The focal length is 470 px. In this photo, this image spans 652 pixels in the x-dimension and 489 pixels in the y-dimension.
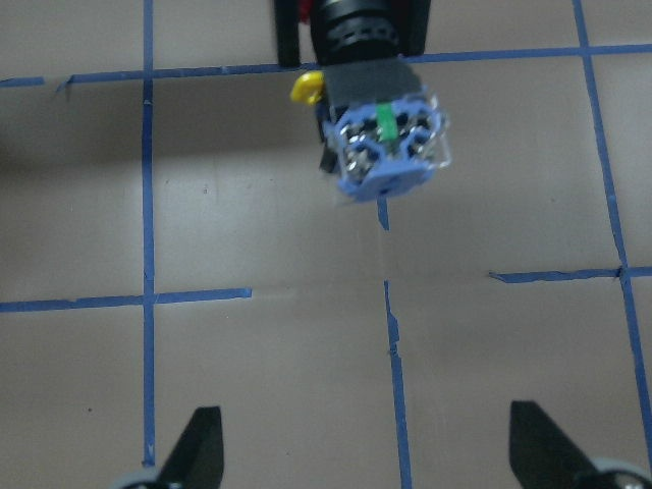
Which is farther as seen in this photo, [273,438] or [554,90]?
[554,90]

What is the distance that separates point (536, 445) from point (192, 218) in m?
0.413

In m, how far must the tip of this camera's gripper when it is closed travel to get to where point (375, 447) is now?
0.317

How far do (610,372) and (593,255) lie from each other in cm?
11.6

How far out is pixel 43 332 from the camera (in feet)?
1.507

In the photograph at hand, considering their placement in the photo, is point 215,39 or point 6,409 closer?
point 6,409

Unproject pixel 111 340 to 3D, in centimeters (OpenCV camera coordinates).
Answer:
(-21.5, 9.7, 45.9)

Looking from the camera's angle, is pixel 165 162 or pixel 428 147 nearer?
pixel 428 147

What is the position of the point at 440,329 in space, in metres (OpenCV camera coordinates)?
(0.107, 0.087, 0.464)

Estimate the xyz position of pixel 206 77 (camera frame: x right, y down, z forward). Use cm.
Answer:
(-13.5, -17.6, 50.7)

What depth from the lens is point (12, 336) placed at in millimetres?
458

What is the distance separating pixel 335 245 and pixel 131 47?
0.311 m

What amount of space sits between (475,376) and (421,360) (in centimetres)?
5.4

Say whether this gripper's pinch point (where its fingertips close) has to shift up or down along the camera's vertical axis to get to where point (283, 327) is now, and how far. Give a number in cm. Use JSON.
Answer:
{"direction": "down", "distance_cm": 2.5}

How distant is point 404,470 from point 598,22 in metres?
0.519

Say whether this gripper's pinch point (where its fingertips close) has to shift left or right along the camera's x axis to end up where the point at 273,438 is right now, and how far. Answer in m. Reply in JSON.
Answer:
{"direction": "left", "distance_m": 0.066}

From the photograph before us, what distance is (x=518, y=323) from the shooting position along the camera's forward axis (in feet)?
1.528

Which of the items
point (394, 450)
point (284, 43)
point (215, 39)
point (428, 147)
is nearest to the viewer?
point (428, 147)

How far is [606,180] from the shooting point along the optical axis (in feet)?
1.613

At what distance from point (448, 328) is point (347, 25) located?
1.020 feet

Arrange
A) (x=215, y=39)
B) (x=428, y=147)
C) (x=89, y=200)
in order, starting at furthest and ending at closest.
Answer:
(x=215, y=39)
(x=89, y=200)
(x=428, y=147)

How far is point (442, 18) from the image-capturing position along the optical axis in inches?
20.53

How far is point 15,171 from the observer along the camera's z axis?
1.597ft

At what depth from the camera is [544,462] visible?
0.398ft

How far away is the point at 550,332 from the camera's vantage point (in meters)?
0.465

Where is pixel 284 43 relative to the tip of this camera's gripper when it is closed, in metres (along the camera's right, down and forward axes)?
(-0.040, -0.184, 0.134)

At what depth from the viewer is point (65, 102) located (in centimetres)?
50.0
